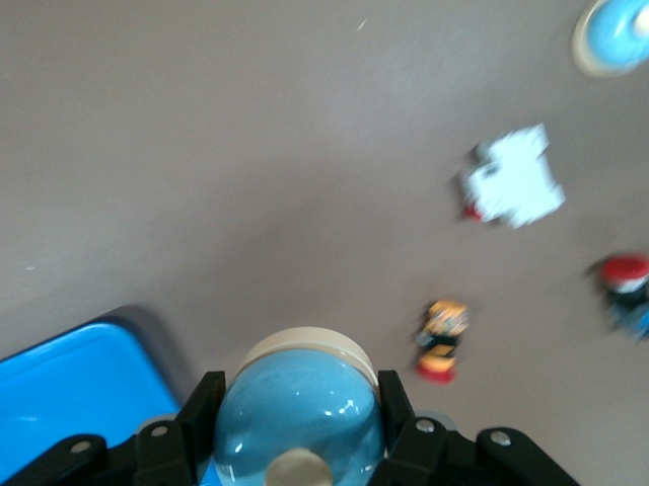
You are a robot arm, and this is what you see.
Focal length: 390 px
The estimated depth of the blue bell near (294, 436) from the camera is 11.8cm.
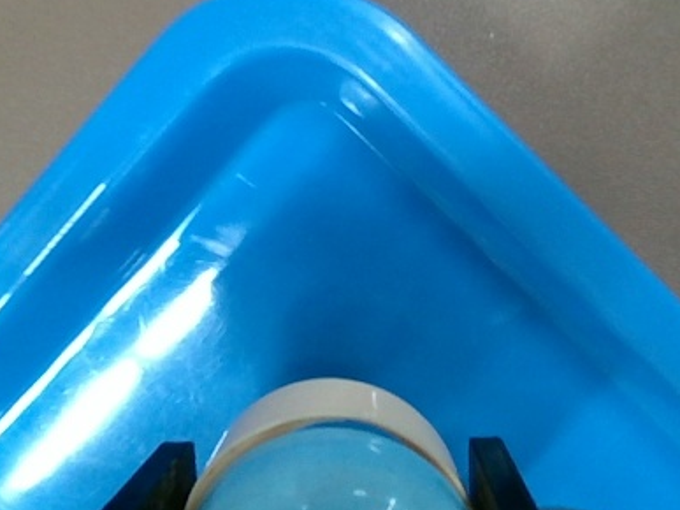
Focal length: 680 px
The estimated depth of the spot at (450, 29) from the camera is 15.6cm.
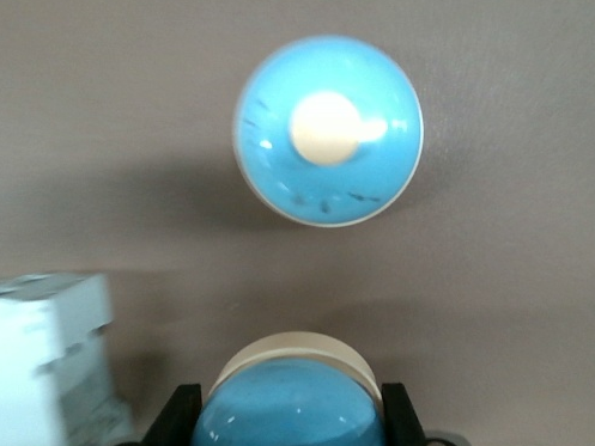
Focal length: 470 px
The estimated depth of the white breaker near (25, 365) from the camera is 15.7cm.
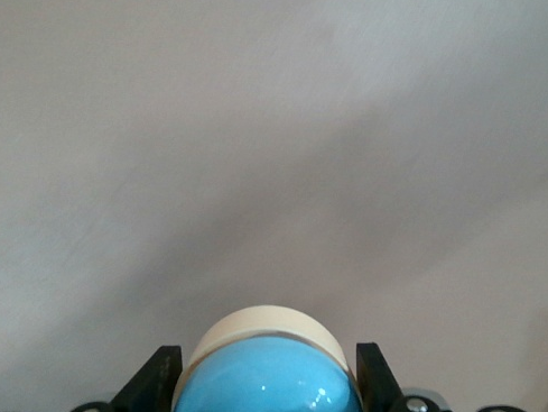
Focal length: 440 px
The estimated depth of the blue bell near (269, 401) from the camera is 11.3cm.
